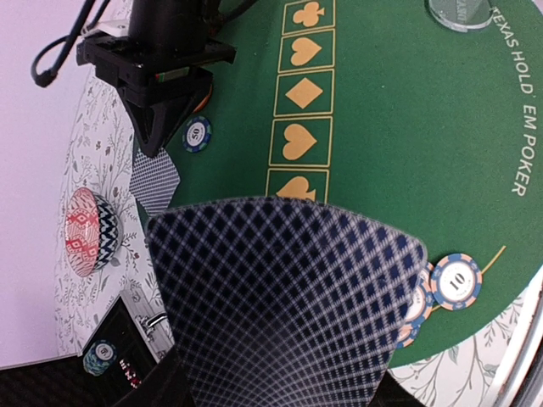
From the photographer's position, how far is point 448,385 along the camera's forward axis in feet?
0.536

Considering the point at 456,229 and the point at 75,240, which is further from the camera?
the point at 75,240

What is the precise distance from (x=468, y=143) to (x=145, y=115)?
0.822ft

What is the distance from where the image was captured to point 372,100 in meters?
0.213

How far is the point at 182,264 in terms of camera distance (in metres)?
0.058

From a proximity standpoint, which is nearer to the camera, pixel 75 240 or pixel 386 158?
pixel 386 158

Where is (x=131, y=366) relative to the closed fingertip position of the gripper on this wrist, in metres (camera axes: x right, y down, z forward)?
(-0.183, 0.171, 0.218)

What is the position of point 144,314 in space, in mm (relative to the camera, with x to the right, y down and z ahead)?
(-147, 136, 303)

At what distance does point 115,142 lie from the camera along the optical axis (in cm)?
38.5

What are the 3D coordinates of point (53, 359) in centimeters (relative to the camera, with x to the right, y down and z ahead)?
(-33.4, 24.6, 31.2)

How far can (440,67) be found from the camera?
18.5 cm

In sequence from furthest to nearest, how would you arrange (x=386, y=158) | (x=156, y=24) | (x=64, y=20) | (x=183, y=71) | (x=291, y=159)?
(x=64, y=20)
(x=291, y=159)
(x=386, y=158)
(x=183, y=71)
(x=156, y=24)

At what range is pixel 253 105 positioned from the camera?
0.267m

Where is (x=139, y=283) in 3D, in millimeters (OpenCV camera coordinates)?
(-165, 107, 333)

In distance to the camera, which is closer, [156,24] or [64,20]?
[156,24]

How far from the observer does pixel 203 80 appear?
0.191m

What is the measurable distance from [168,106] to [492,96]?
24.0 centimetres

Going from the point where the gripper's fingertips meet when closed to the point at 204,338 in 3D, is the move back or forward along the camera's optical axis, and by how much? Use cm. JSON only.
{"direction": "back", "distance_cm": 3.0}

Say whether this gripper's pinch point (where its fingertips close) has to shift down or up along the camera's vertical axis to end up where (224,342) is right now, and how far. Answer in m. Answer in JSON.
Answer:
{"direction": "up", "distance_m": 0.017}

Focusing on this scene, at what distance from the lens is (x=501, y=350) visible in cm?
14.7

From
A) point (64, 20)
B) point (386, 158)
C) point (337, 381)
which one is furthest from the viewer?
point (64, 20)

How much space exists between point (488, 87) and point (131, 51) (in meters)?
0.254

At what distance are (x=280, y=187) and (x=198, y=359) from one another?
19.0 cm

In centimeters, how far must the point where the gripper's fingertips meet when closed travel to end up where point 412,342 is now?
14.9

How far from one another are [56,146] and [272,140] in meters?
0.472

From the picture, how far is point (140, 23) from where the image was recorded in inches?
5.72

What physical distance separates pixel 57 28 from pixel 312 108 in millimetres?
534
